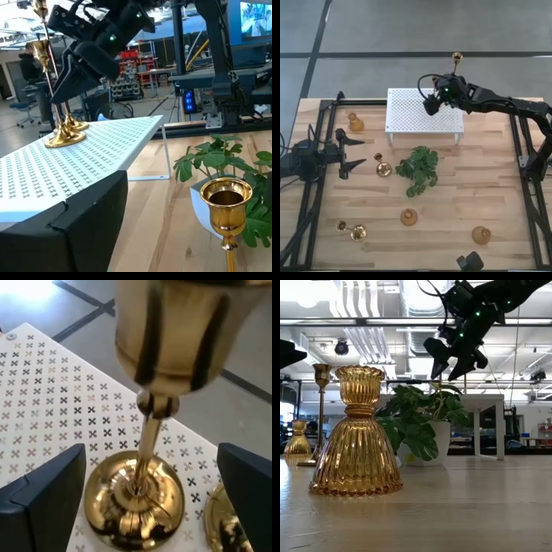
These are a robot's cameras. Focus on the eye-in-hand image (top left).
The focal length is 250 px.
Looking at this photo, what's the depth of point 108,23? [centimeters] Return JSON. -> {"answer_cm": 39.0}
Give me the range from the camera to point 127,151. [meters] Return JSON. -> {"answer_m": 0.341}
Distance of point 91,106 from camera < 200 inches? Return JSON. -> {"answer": true}
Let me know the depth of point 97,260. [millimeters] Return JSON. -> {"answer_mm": 79}
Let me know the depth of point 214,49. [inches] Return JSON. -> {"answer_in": 25.3}
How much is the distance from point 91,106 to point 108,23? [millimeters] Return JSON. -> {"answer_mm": 3151}
